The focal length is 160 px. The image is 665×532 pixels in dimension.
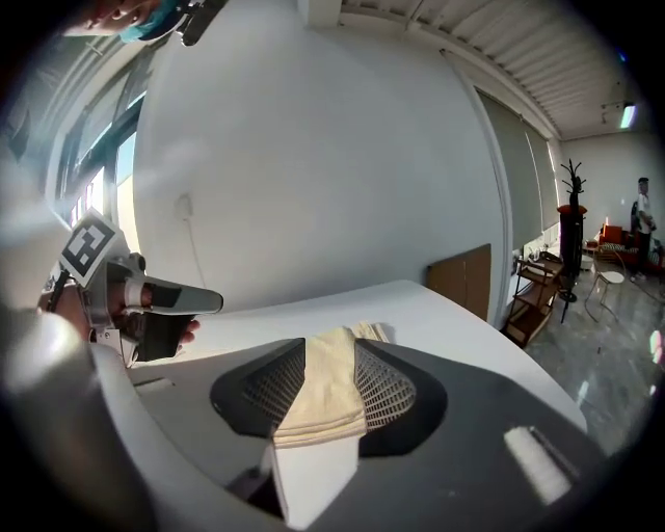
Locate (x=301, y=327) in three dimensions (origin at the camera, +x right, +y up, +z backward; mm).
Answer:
(-78, -173, -394)

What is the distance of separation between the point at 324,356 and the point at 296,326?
152 mm

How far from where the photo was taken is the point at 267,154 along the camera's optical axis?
54.8cm

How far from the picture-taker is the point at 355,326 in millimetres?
341

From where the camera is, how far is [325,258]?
647 millimetres

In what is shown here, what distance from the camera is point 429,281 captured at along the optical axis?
0.71 meters

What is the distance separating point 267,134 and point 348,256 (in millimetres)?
636

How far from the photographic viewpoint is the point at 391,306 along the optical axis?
0.39m

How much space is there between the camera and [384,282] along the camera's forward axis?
2.287 feet

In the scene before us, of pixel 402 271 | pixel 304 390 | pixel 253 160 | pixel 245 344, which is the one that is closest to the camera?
pixel 304 390

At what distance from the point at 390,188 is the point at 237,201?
2.156 ft

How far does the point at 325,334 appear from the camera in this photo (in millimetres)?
339

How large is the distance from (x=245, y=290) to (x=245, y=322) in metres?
0.20

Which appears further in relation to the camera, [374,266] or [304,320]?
[374,266]

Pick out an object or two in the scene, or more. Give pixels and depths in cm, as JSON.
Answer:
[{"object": "table", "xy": [416, 312], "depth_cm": 33.7}, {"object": "pants", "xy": [326, 386], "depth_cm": 21.3}]

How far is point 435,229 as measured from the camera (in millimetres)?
691

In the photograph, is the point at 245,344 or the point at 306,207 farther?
the point at 306,207

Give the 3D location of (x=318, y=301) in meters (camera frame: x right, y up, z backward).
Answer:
(-0.044, -0.136, -0.530)
